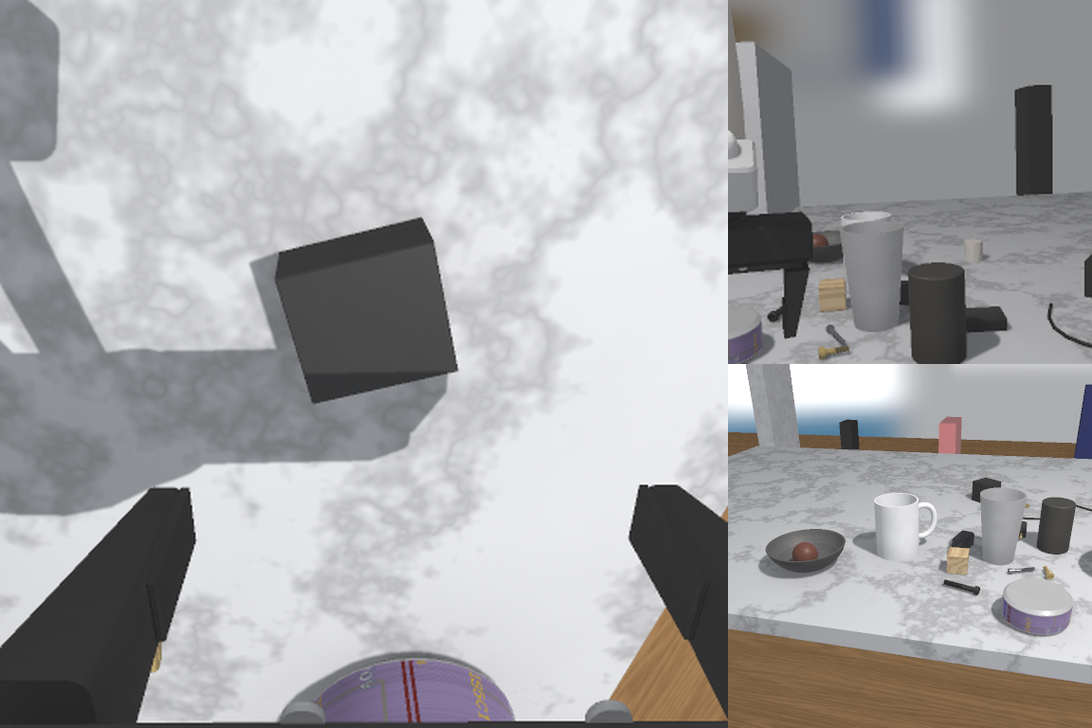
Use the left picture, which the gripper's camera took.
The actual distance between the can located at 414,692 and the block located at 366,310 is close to 14.9 cm.
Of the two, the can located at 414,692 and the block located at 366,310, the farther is the can.
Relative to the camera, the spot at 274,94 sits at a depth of 17.2 cm.
